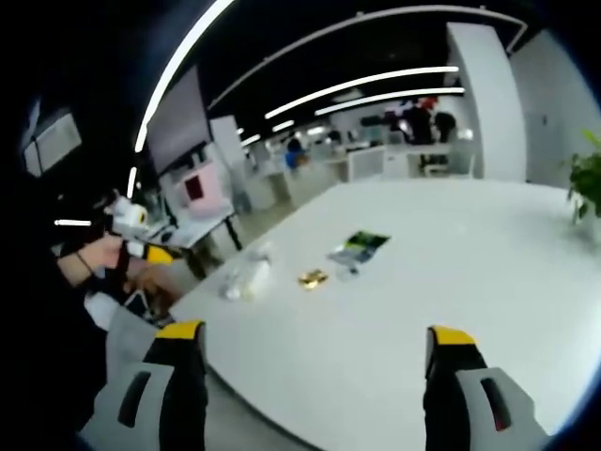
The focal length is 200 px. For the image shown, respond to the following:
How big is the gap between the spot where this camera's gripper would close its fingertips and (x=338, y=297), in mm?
282

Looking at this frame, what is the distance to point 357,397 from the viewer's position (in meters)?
0.20

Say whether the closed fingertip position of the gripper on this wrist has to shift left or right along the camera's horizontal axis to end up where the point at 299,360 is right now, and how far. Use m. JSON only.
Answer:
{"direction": "left", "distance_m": 0.034}

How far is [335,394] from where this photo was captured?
0.699ft

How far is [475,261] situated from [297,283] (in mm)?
434

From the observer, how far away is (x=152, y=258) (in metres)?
0.26

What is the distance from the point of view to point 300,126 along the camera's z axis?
4551mm

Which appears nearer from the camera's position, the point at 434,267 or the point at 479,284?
the point at 479,284

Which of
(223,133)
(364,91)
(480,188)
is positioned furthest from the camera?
(223,133)

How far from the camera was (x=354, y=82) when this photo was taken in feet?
11.64

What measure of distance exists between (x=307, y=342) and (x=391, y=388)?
0.17 meters

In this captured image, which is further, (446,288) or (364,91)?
(364,91)

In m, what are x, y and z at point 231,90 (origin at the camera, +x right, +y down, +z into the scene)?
(-1.610, -2.862, 2.947)

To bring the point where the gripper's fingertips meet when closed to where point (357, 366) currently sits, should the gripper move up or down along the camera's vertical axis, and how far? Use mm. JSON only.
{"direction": "down", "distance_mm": 142}

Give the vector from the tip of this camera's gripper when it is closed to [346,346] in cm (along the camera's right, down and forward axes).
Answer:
(4.3, 12.6, 15.9)

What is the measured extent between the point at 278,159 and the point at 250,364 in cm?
332.4

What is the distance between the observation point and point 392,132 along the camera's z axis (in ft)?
12.41

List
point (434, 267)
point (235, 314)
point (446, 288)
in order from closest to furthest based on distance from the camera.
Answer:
1. point (446, 288)
2. point (434, 267)
3. point (235, 314)

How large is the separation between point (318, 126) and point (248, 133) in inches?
75.91

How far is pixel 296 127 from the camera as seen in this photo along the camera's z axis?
15.050 feet

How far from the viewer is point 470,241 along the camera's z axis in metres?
0.40

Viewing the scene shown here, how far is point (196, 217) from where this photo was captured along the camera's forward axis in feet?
3.01

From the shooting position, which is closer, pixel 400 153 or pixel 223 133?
pixel 400 153

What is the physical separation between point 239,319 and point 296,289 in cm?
15.1

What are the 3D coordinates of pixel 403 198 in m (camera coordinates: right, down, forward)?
(0.384, -0.153, 0.776)

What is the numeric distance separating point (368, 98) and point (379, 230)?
14.769ft

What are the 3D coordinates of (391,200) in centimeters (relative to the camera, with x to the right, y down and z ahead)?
(33.3, -14.6, 79.5)
